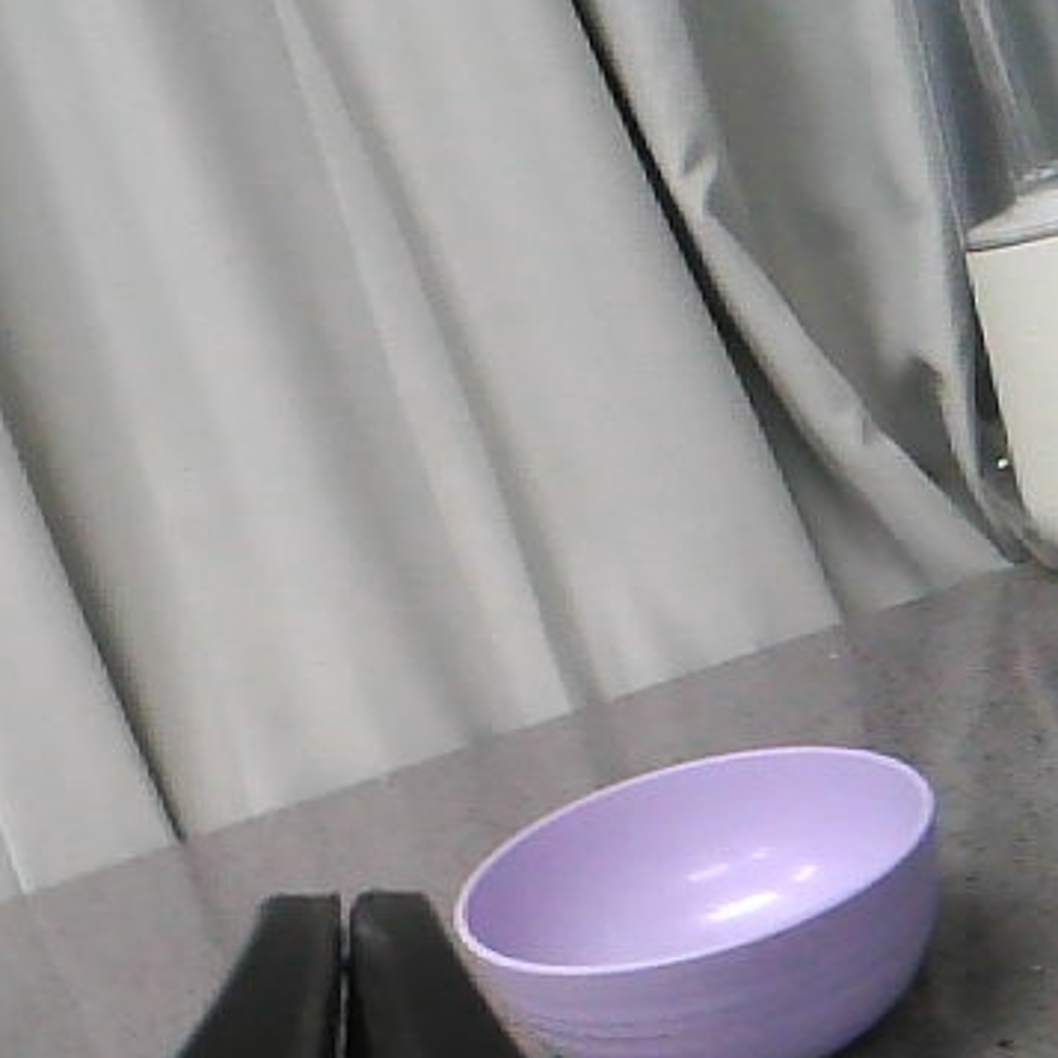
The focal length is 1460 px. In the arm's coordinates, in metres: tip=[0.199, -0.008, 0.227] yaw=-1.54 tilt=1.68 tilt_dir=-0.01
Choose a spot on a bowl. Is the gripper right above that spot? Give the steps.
Bowl: pixel (709, 920)
Going straight down, the gripper lands: below the picture
Offset right in the picture ~ 0.072 m
Offset up in the picture ~ 0.312 m
Picture right, in the arm's axes = (cos(yaw), sin(yaw)) = (cos(-1.54), sin(-1.54)) = (0.031, -1.000)
Picture up, in the arm's axes = (-sin(yaw), cos(yaw)) = (1.000, 0.031)
Move = offset right * picture right + offset up * picture up = 0.072 * (0.031, -1.000) + 0.312 * (1.000, 0.031) = (0.314, -0.062) m
New position = tip + move = (0.199, -0.008) + (0.314, -0.062) = (0.513, -0.070) m
Distance to move = sqrt(0.314**2 + (-0.062)**2) = 0.320 m
Lined up (within 0.02 m)? 0.320 >= 0.02, so no
